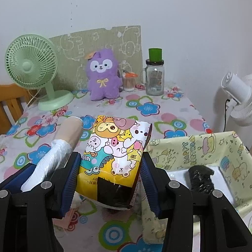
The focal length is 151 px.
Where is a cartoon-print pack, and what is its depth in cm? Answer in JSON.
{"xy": [117, 148], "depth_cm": 11.5}
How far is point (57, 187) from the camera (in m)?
0.077
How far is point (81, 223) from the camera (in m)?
0.221
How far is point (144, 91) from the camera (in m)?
0.639
